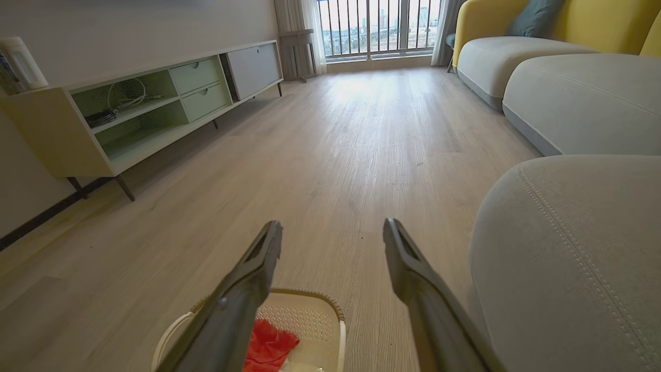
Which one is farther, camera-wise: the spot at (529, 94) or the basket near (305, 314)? the spot at (529, 94)
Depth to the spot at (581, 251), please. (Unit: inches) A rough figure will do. about 11 inches
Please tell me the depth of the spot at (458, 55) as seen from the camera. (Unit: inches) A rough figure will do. about 99 inches
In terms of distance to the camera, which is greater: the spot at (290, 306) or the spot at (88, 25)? the spot at (88, 25)
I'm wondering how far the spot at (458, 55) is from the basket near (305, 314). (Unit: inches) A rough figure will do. about 114 inches
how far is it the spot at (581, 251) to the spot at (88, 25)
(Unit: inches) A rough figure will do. about 79 inches
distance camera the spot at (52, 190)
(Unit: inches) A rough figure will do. about 46 inches
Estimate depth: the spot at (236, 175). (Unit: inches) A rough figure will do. about 51 inches
